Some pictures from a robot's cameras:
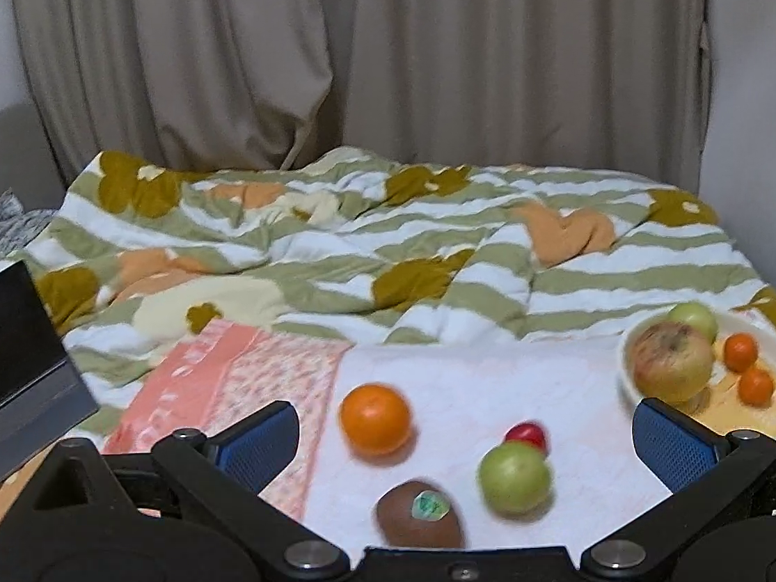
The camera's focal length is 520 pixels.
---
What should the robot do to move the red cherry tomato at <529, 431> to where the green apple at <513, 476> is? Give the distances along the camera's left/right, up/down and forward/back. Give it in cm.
left: 1.6, down: 1.6, back: 5.2
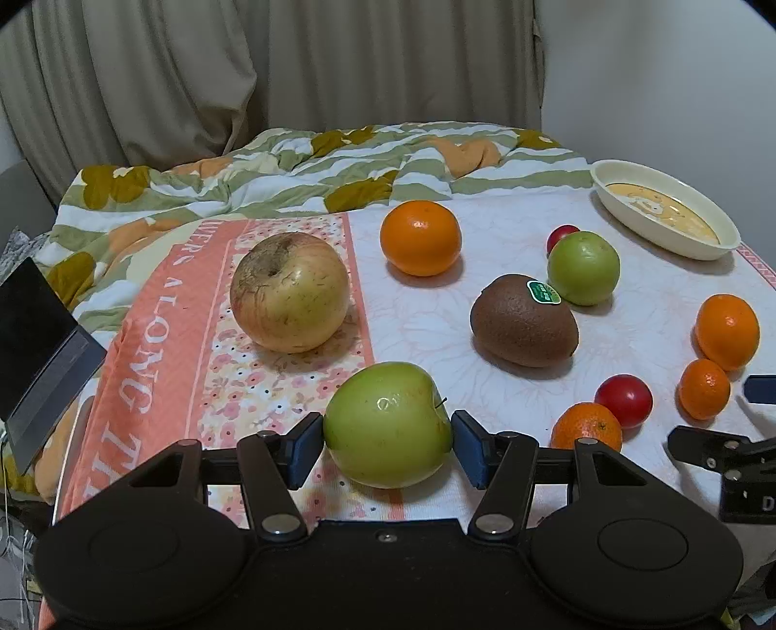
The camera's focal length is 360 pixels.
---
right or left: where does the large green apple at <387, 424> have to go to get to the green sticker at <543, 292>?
right
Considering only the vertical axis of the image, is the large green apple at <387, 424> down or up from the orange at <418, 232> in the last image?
down
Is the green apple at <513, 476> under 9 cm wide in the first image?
yes
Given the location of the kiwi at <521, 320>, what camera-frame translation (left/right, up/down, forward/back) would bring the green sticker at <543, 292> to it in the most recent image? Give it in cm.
left: 1.5, down: 1.6, back: 0.5
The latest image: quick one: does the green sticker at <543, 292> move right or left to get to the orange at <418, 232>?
left
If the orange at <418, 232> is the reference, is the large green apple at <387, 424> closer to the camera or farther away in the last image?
closer
